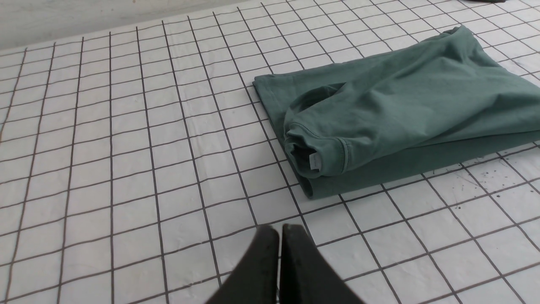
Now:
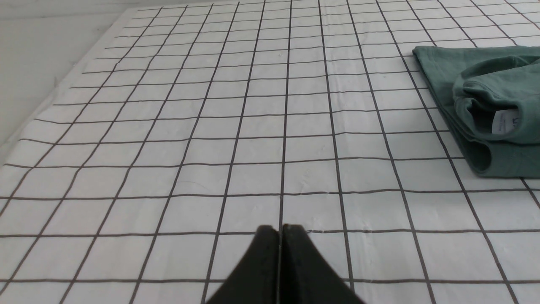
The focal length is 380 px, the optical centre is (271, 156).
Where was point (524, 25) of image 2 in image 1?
[338, 38]
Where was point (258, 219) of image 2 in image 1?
[146, 285]
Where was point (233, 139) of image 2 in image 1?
[108, 207]
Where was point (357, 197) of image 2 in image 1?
[224, 241]
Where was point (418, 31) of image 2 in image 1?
[256, 56]
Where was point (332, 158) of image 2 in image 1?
[200, 207]
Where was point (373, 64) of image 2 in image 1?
[222, 99]
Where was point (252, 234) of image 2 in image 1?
[143, 301]
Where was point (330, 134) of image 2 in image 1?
[195, 183]
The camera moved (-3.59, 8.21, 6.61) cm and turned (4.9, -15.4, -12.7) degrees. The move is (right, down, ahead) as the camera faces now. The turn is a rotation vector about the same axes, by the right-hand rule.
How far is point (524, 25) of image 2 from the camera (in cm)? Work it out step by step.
In image 1: (338, 38)
Lens distortion: small
Corrected for the turn = (338, 38) rotated by (-4.9, 15.4, 12.7) degrees = (471, 94)
Parallax in y = 94 - 25 = 69 px
Pixels from centre = 94 - 156 = -62 px
Depth = (focal length · move down - pixels from centre · move ahead) / parallax = (380 · 8.21 - (-62) · 6.61) / 69 = (3119.8 - (-409.82)) / 69 = 3529.62 / 69 = 51.2 cm
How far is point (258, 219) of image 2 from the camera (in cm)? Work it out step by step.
In image 1: (146, 285)
Lens distortion: small
Corrected for the turn = (146, 285) rotated by (-4.9, 15.4, 12.7) degrees = (222, 294)
Parallax in y = 294 - 219 = 75 px
Pixels from centre = 294 - 156 = 138 px
Depth = (focal length · move down - pixels from centre · move ahead) / parallax = (380 · 8.21 - 138 · 6.61) / 75 = (3119.8 - 912.18) / 75 = 2207.62 / 75 = 29.4 cm
